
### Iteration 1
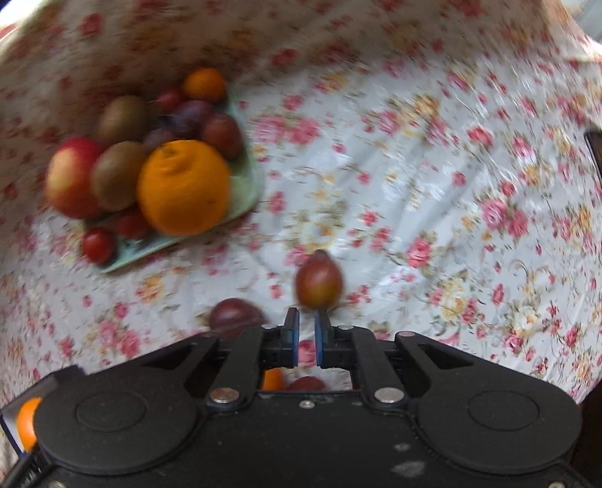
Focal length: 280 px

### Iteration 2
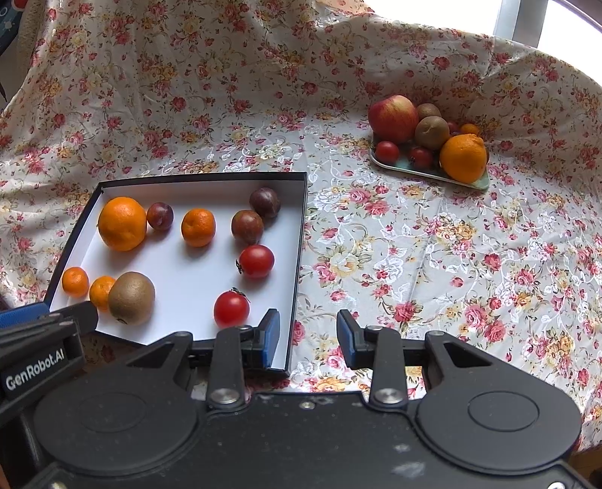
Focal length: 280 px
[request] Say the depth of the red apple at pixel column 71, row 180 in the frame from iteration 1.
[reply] About 15.3 cm
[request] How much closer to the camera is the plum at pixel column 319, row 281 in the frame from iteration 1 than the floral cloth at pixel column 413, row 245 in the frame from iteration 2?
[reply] 12.2 cm
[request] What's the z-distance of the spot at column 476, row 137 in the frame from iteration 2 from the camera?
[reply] About 29.4 cm
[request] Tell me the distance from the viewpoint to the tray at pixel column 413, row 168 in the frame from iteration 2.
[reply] About 35.7 cm
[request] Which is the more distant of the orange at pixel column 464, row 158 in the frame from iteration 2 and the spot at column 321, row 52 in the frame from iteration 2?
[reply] The spot at column 321, row 52 in the frame from iteration 2
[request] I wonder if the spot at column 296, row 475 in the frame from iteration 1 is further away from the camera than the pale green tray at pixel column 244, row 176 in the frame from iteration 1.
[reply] Nope
